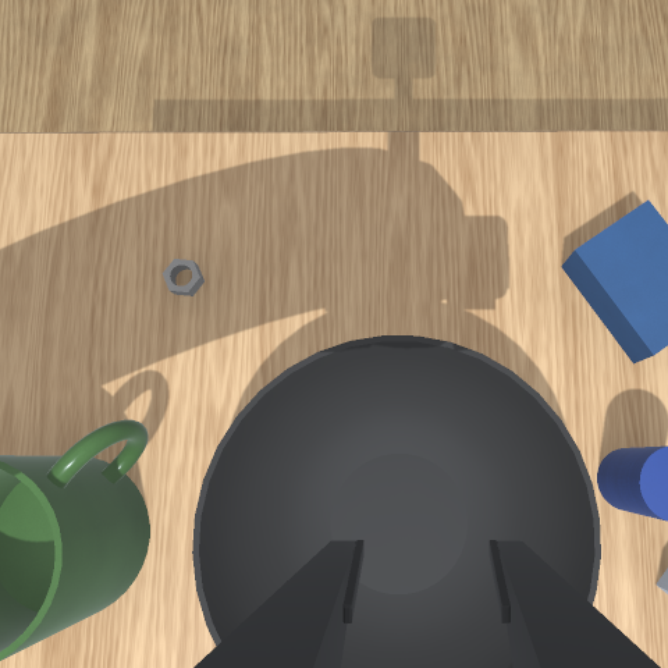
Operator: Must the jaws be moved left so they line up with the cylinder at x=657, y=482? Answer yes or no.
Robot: No.
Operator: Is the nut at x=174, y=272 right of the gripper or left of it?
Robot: I'm going with left.
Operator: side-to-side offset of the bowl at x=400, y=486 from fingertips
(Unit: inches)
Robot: It comes to 0.6 in left.
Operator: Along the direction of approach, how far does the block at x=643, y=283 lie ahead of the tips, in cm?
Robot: About 23.0 cm along the axis.
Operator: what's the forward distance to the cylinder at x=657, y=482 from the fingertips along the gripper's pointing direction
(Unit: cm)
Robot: 15.6 cm along the approach axis.
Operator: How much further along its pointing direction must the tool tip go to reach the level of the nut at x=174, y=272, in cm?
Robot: Something like 25.4 cm.
